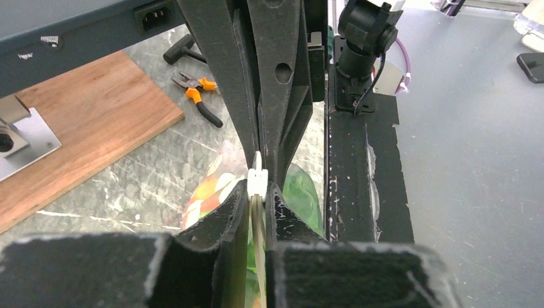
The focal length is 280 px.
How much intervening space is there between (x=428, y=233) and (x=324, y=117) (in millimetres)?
239

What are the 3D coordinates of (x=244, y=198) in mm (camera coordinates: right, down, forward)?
(-11, 18, 115)

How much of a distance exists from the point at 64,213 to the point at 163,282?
438 millimetres

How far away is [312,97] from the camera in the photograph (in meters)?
0.185

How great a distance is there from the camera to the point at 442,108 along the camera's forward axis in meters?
0.503

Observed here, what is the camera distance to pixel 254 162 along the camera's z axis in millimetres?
148

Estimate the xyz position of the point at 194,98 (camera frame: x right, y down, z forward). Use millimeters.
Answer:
(-130, -98, 471)

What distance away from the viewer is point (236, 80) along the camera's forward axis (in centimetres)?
13.4

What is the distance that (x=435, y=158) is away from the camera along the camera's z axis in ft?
1.468

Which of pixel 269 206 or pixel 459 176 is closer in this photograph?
pixel 269 206

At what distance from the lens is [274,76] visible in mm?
130

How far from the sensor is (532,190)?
429 mm

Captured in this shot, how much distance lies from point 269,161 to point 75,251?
0.384ft

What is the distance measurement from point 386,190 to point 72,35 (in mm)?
403

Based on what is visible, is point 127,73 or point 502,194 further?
point 127,73

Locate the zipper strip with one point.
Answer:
[258,221]

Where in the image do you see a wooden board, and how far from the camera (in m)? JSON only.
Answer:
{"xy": [83, 122], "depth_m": 0.432}

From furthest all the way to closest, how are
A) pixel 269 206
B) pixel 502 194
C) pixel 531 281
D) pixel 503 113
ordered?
pixel 503 113
pixel 502 194
pixel 531 281
pixel 269 206

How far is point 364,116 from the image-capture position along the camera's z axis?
0.482 m

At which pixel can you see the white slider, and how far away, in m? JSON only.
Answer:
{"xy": [257, 182], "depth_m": 0.134}
